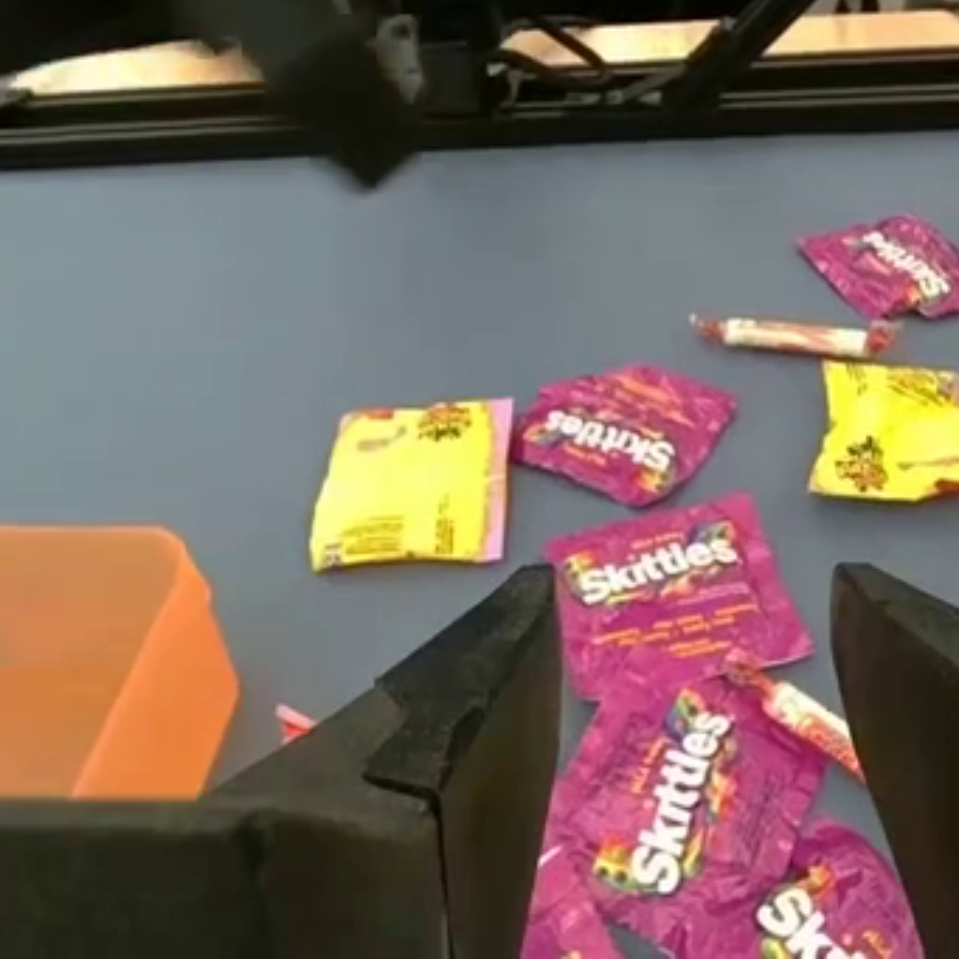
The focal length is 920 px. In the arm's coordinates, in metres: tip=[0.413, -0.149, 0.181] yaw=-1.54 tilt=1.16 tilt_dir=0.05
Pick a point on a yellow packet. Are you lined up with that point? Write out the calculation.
Yellow packet: at (412, 504)
Spot straight below the gripper: below the picture
Error right in the picture ≈ -0.095 m
Error up in the picture ≈ 0.180 m
Picture right, in the arm's axes = (cos(yaw), sin(yaw)) = (cos(-1.54), sin(-1.54)) = (0.031, -1.000)
Picture up, in the arm's axes = (-sin(yaw), cos(yaw)) = (1.000, 0.031)
Move = error right · picture right + error up · picture up = -0.095 · (0.031, -1.000) + 0.180 · (1.000, 0.031) = (0.177, 0.101) m
Target = tip + move = (0.413, -0.149) + (0.177, 0.101) = (0.590, -0.048) m
Distance to move = √(0.177² + 0.101²) = 0.204 m
Lined up (within 0.02 m)? 0.204 ≥ 0.02, so no
